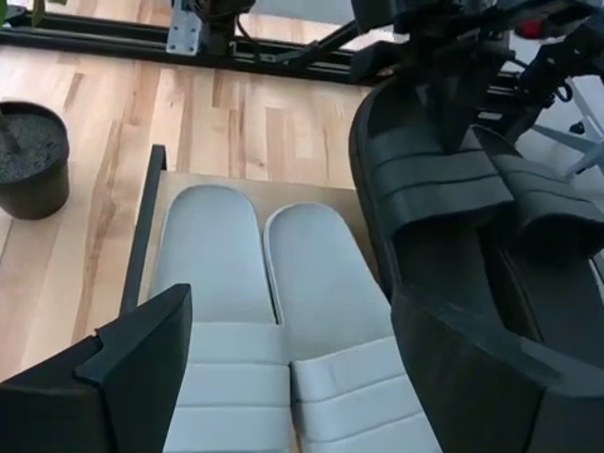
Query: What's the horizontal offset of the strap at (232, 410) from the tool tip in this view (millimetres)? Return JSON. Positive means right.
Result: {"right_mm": -25}
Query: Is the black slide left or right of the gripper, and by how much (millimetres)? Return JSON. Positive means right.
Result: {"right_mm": 191}
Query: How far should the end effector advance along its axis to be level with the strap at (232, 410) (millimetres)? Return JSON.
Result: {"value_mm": 101}
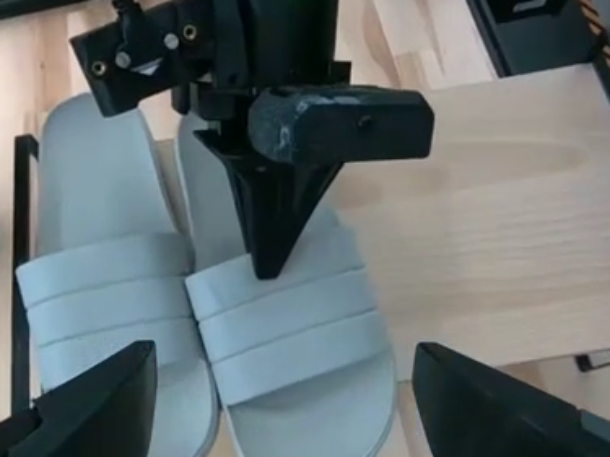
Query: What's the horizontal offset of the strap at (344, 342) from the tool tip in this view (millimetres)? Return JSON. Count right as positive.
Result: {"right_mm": 43}
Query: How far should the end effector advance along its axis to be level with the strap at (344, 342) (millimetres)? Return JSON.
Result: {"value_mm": 145}
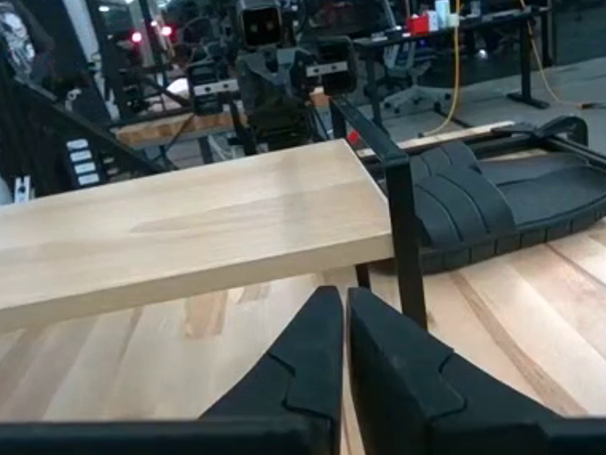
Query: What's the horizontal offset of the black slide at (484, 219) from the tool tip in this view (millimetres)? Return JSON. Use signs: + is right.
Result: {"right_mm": 156}
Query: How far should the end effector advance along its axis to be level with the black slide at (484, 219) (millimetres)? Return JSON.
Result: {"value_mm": 354}
